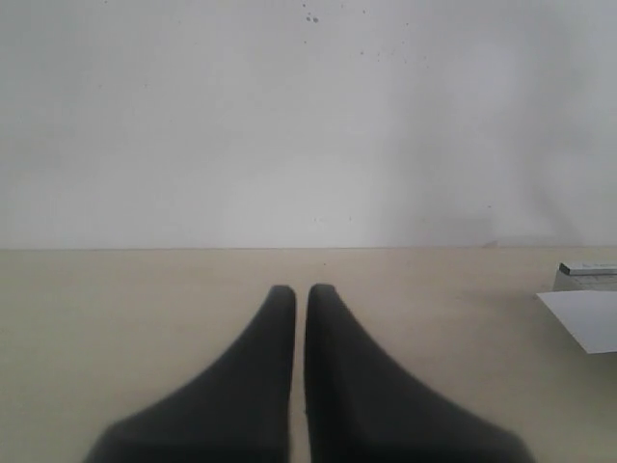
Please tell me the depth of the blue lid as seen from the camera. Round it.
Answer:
I can't find the blue lid in this picture.
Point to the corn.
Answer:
I can't find the corn in this picture.
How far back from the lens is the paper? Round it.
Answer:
49 cm
